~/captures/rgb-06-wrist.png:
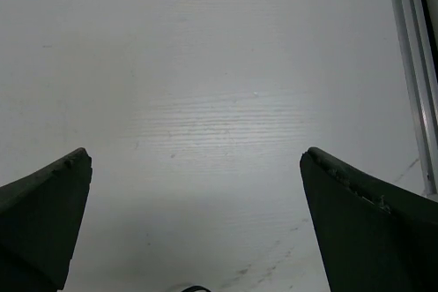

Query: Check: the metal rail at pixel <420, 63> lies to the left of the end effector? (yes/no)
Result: no
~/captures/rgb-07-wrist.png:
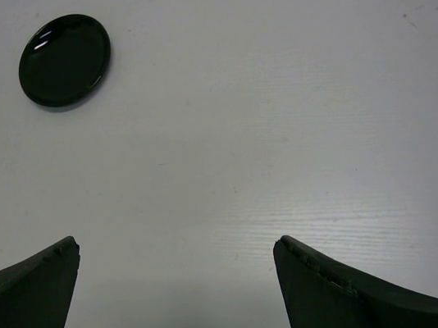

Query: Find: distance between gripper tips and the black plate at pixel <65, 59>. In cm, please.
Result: ~42.5 cm
